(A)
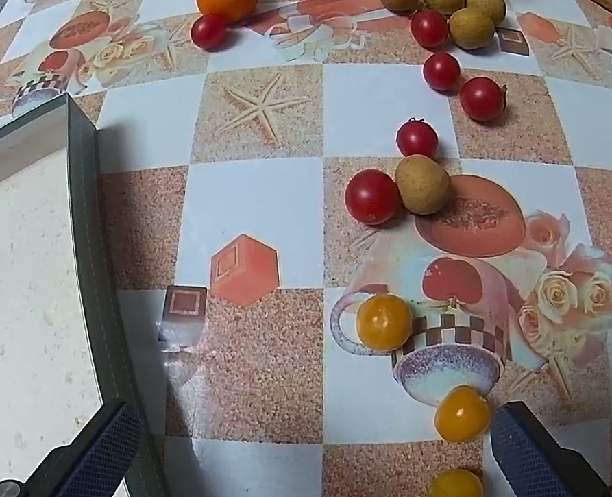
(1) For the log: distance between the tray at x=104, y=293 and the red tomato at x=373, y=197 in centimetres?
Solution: Between the tray at x=104, y=293 and the red tomato at x=373, y=197, the distance is 12.0 cm.
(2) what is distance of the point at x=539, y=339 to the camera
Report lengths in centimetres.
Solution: By my estimate, the point at x=539, y=339 is 15.9 cm from the camera.
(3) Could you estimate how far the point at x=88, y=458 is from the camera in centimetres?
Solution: Along the camera's viewing axis, the point at x=88, y=458 is 7.6 cm out.
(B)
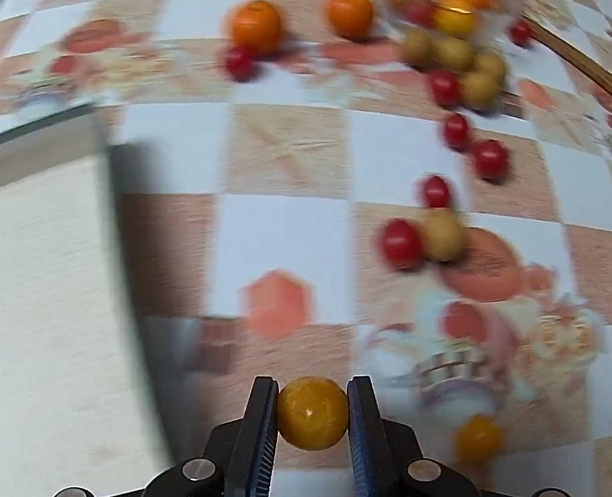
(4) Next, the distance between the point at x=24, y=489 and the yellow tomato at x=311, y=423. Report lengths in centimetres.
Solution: The estimated distance from the yellow tomato at x=311, y=423 to the point at x=24, y=489 is 14.1 cm.
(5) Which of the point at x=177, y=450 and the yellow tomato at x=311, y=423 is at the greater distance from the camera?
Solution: Of the point at x=177, y=450 and the yellow tomato at x=311, y=423, the more remote from the camera is the point at x=177, y=450.
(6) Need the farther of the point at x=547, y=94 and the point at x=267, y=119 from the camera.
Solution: Ranking the point at x=547, y=94 and the point at x=267, y=119 by depth, the farther comes out as the point at x=547, y=94.
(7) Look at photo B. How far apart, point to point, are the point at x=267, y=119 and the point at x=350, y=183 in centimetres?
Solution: The distance from the point at x=267, y=119 to the point at x=350, y=183 is 6.1 cm.
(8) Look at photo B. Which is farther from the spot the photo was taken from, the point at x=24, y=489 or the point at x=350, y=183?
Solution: As for the point at x=24, y=489 and the point at x=350, y=183, the farther away is the point at x=350, y=183.
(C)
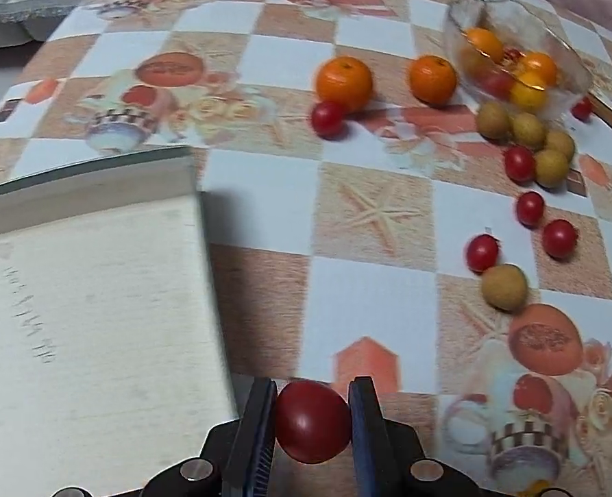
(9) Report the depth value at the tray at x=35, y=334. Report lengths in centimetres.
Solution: The depth of the tray at x=35, y=334 is 17.1 cm.
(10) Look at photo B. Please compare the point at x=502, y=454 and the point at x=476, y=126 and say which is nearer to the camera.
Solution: Of the point at x=502, y=454 and the point at x=476, y=126, the lower depth value goes to the point at x=502, y=454.
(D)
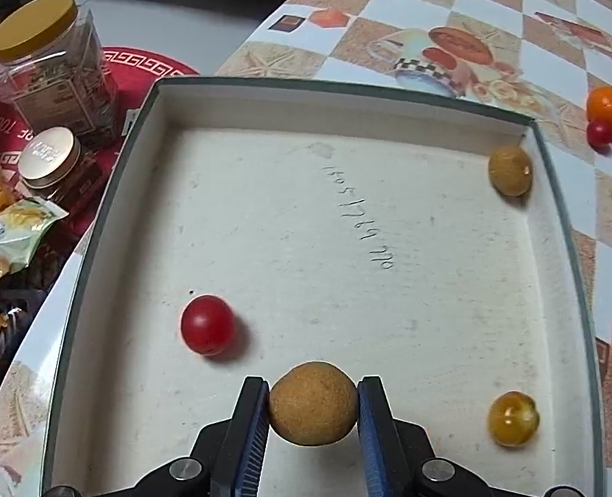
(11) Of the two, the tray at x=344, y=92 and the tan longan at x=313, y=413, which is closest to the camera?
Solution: Of the tan longan at x=313, y=413 and the tray at x=344, y=92, the one nearer the lens is the tan longan.
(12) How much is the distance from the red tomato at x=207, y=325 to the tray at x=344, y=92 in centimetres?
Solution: The direct distance between the red tomato at x=207, y=325 and the tray at x=344, y=92 works out to 13.4 cm.
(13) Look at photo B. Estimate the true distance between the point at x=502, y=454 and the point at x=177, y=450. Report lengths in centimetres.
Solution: Measured in 3D, the distance from the point at x=502, y=454 to the point at x=177, y=450 is 14.6 cm.
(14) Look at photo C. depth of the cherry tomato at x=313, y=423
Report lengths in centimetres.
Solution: The range from the camera to the cherry tomato at x=313, y=423 is 9.9 cm.
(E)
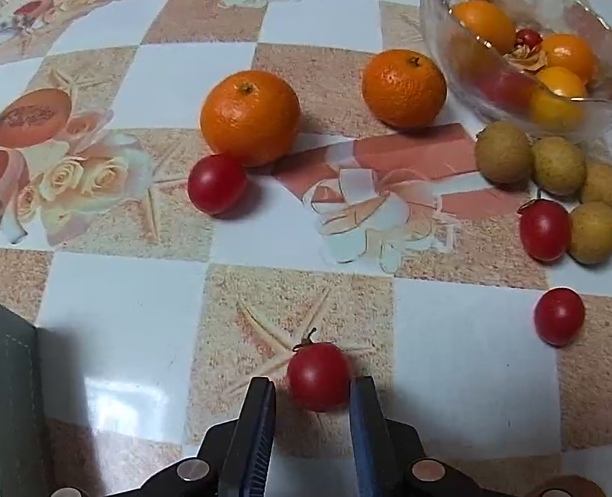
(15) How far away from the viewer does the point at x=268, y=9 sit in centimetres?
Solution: The point at x=268, y=9 sits 22.1 cm from the camera.
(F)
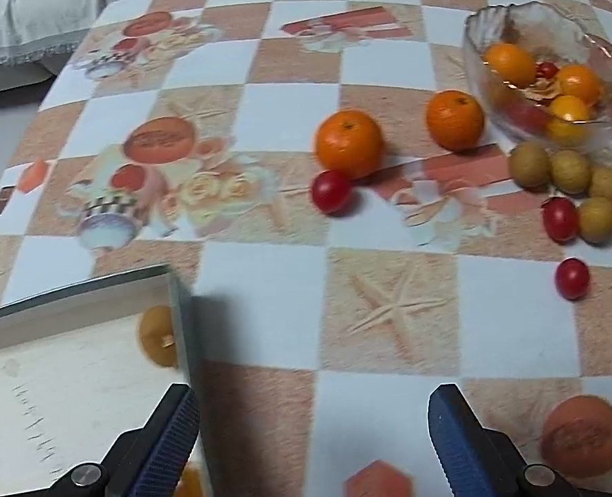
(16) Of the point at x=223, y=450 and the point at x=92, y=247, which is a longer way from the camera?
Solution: Ranking the point at x=223, y=450 and the point at x=92, y=247 by depth, the farther comes out as the point at x=92, y=247.
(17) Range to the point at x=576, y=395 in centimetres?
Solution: The depth of the point at x=576, y=395 is 16.6 cm.
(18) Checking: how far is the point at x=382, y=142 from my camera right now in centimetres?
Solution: The photo places the point at x=382, y=142 at a depth of 21.6 cm.
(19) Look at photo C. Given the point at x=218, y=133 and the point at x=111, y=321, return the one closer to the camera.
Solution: The nearer to the camera, of the point at x=218, y=133 and the point at x=111, y=321, is the point at x=111, y=321.
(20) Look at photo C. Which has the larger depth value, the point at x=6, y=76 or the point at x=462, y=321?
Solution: In terms of distance to the camera, between the point at x=6, y=76 and the point at x=462, y=321 the larger belongs to the point at x=6, y=76.
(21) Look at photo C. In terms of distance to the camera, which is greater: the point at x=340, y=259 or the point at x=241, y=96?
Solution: Of the point at x=340, y=259 and the point at x=241, y=96, the one with the larger depth is the point at x=241, y=96.
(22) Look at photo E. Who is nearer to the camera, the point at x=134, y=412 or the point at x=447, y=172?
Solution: In the comparison between the point at x=134, y=412 and the point at x=447, y=172, the closer to the camera is the point at x=134, y=412.
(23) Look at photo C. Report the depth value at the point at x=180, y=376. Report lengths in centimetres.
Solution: The point at x=180, y=376 lies at roughly 17.2 cm from the camera.
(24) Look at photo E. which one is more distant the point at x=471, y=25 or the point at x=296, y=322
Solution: For the point at x=471, y=25 versus the point at x=296, y=322, the deeper object is the point at x=471, y=25.
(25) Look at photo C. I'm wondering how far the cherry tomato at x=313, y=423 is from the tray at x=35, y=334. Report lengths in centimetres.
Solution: The estimated distance from the cherry tomato at x=313, y=423 to the tray at x=35, y=334 is 15.1 cm.
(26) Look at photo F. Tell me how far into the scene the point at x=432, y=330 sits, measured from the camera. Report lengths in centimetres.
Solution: The depth at the point at x=432, y=330 is 18.9 cm.
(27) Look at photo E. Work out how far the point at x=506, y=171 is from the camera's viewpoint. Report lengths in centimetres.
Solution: The range from the camera to the point at x=506, y=171 is 15.7 cm.
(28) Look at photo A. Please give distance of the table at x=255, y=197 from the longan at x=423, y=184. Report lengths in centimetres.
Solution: A straight line from the table at x=255, y=197 to the longan at x=423, y=184 would be 7.5 cm long.
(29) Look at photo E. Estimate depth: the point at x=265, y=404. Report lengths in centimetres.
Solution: The distance from the camera to the point at x=265, y=404 comes out to 10.5 cm.
